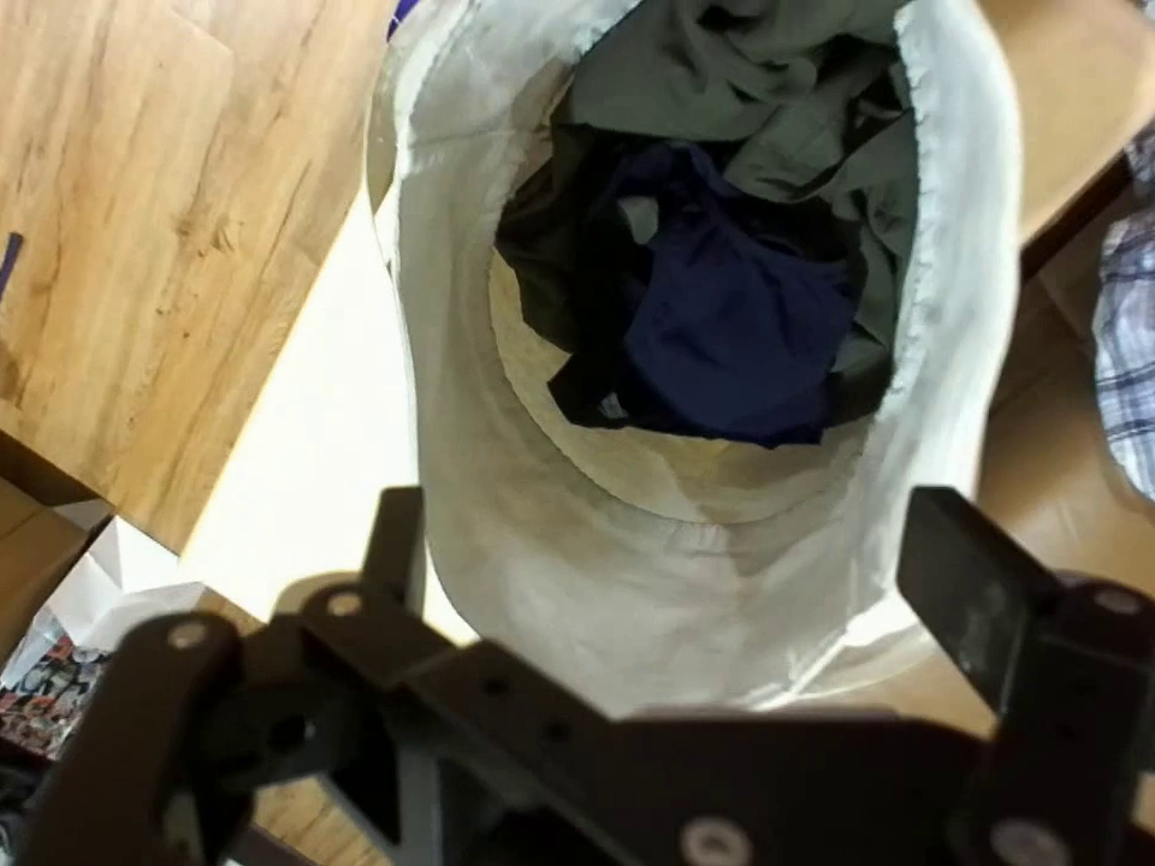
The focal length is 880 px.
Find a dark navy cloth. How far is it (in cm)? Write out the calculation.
Position in the image: (715, 308)
Edges: (582, 273), (850, 328)
Span in pixels = √((850 - 582)² + (328 - 273)²) = 274 px
Real span ≈ 20.5 cm
Depth = focal length · real span / span in pixels = 880 · 20.5 / 274 = 65.8 cm
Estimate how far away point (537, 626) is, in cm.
57.6
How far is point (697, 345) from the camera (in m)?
0.66
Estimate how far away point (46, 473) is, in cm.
179.7
